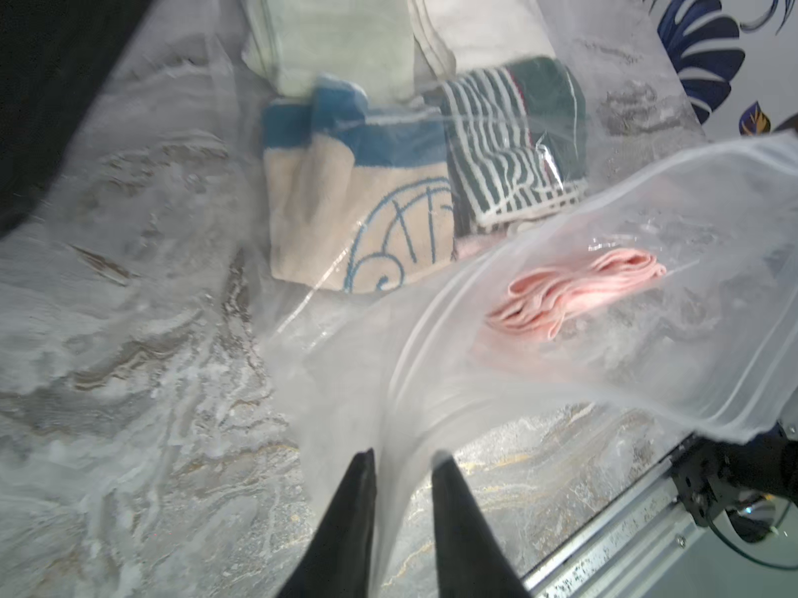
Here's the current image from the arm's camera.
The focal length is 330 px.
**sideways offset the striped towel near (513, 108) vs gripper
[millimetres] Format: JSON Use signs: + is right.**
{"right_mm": 134}

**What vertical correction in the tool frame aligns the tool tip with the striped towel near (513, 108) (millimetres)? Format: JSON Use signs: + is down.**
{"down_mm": -82}

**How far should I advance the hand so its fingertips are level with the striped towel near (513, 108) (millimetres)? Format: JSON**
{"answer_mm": 400}

